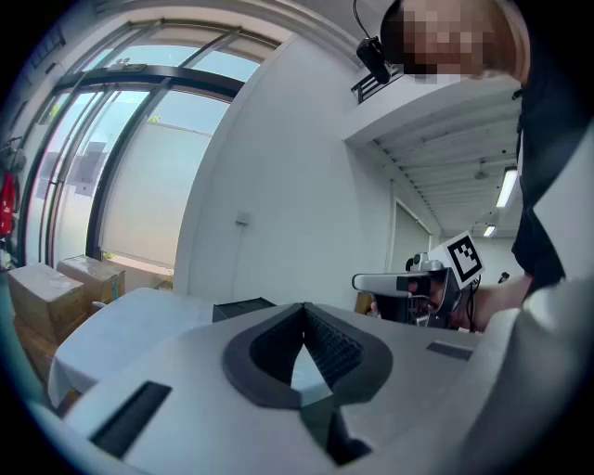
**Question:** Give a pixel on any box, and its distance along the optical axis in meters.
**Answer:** (244,307), 0.544 m

